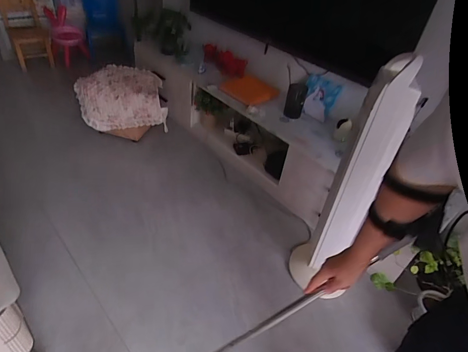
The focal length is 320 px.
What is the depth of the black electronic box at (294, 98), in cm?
165.6
